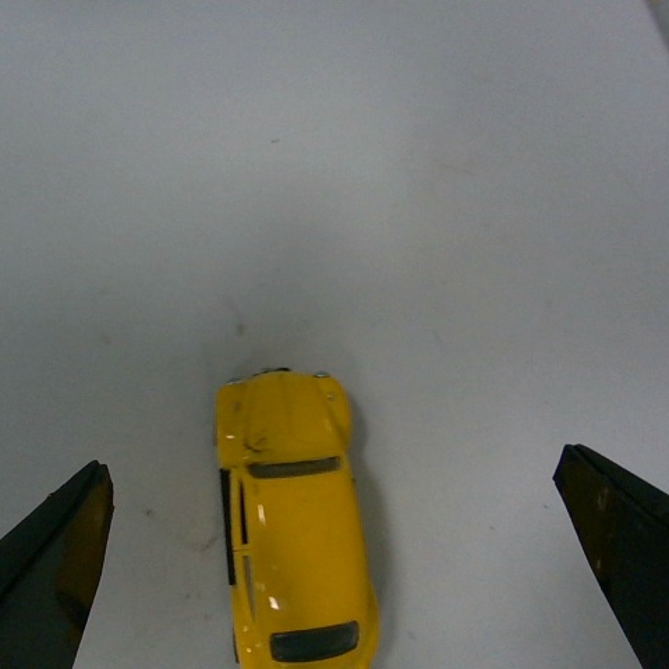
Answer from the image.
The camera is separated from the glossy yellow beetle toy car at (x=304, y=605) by 0.157m.
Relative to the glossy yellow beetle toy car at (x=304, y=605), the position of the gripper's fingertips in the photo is higher.
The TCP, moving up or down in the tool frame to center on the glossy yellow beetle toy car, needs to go 0.074m down.
